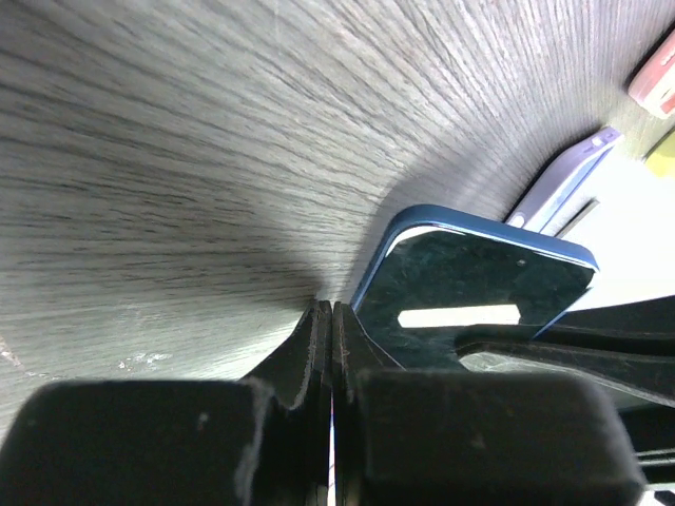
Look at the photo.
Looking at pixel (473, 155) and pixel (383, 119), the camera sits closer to pixel (383, 119).
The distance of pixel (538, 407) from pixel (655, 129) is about 487mm.
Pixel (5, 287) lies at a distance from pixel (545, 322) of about 159mm.
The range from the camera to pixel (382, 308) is 154mm.
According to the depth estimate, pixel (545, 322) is 154mm from the camera.
